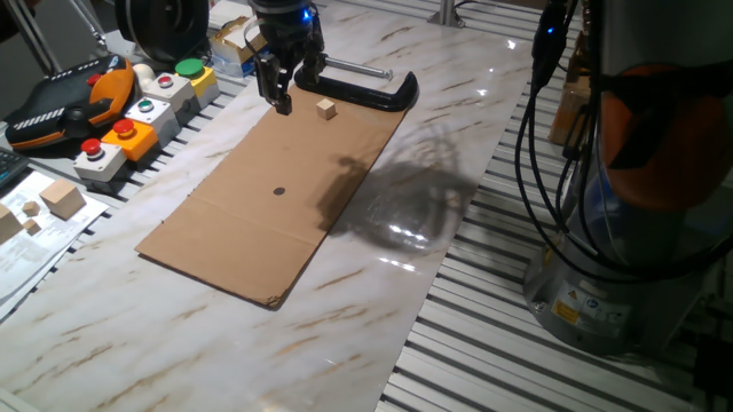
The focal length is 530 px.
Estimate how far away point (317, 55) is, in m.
0.837
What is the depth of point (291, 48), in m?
0.766
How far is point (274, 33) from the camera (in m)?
0.726
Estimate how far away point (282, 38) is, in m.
0.729
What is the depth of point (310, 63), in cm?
84.4
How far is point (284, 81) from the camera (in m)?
0.775
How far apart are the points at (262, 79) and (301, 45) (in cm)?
8.2
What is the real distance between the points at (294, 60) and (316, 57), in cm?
7.4
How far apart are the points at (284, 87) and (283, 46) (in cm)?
6.1
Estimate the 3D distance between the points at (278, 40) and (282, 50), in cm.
1.9
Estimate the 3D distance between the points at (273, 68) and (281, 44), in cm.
3.5
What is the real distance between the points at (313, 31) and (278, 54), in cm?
9.2
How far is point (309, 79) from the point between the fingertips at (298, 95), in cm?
4.3
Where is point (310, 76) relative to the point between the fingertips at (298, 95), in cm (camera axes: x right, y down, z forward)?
1.8, -3.6, 1.7
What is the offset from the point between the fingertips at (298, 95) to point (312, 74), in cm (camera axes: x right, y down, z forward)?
2.1, -3.7, 1.4
